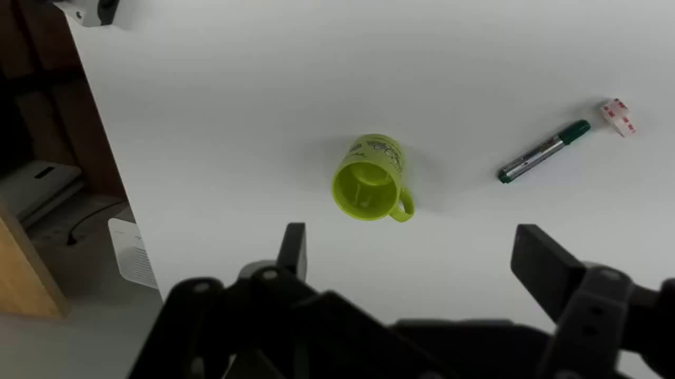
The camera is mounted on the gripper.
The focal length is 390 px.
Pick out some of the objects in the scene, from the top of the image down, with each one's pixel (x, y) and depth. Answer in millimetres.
- wooden board: [55, 48]; 1523 mm
- red and white tape: [616, 112]; 430 mm
- wooden board: [85, 131]; 1694 mm
- green marker pen: [518, 167]; 504 mm
- green mug: [367, 185]; 572 mm
- white box: [134, 265]; 1217 mm
- wooden board: [27, 288]; 1049 mm

